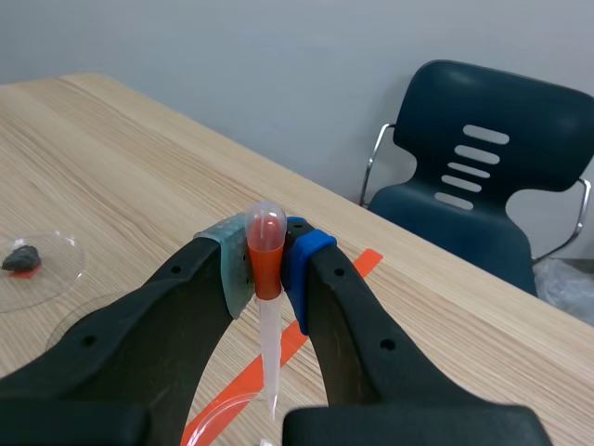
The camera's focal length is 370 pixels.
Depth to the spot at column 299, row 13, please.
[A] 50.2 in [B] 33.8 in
[B]
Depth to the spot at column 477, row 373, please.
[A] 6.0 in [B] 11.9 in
[B]
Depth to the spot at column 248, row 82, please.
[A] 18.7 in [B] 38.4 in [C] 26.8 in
[B]
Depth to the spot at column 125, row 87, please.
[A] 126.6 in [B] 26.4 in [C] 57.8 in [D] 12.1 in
[B]
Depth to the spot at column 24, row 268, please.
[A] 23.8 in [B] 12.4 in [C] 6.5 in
[B]
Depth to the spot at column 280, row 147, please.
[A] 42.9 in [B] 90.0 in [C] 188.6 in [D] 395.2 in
[A]
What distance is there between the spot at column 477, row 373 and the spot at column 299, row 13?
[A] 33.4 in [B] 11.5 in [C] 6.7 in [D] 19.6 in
[A]
